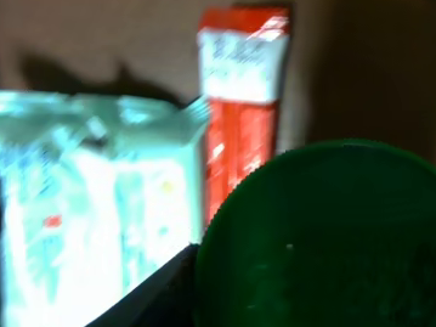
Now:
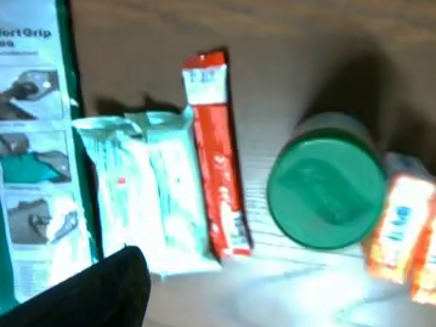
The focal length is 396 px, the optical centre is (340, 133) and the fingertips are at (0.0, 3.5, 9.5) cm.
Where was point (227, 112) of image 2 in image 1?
[273, 120]
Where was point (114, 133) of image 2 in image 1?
[50, 131]
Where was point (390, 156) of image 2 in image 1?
out of view
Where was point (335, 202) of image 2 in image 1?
out of view
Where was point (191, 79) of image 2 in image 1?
[215, 51]
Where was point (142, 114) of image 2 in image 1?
[111, 101]
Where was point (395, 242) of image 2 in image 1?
out of view
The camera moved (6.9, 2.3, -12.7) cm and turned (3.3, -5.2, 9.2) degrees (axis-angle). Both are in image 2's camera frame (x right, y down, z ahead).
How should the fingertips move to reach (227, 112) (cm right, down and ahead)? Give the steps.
Same point in image 1: (273, 120)
Lens distortion: small
Corrected for the turn = (273, 120) rotated by (-3.3, 5.2, -9.2) degrees = (310, 151)
Shift in x = 310 - 227 = 83 px
Pixels from centre = 310 - 340 = -30 px
Depth = (focal length × move right - pixels from centre × move ahead) / shift = (396 × 6.9 - (-30) × (-12.7)) / 83 = (2732.4 - 381) / 83 = 2351.4 / 83 = 28.3 cm
Right of the camera = (x - centre x) × depth / focal length = (227 - 340) × 28.3 / 396 = -8.1 cm
Down from the camera = (y - centre y) × depth / focal length = (112 - 133) × 28.3 / 396 = -1.5 cm
From the fingertips = (right, down, depth) - fingertips = (-8.1, -1.5, 28.3) - (0.0, 3.5, 9.5) = (-8.1, -5.0, 18.8) cm
Would closing now pinch that exact spot? no
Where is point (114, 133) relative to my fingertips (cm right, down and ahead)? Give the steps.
Same point in image 1: (50, 131)
Lens distortion: small
Corrected for the turn = (50, 131) rotated by (-3.3, 5.2, -9.2) degrees = (106, 194)
Shift in y = 194 - 133 = 61 px
Pixels from centre = 194 - 133 = 61 px
Depth = (focal length × move down - pixels from centre × move ahead) / shift = (396 × 2.3 - 61 × (-12.7)) / 61 = (910.8 - (-774.7)) / 61 = 1685.5 / 61 = 27.6 cm
Right of the camera = (x - centre x) × depth / focal length = (114 - 340) × 27.6 / 396 = -15.8 cm
Down from the camera = (y - centre y) × depth / focal length = (133 - 133) × 27.6 / 396 = 0.0 cm
From the fingertips = (right, down, depth) - fingertips = (-15.8, 0.0, 27.6) - (0.0, 3.5, 9.5) = (-15.8, -3.5, 18.1) cm
Would closing now pinch that exact spot? no
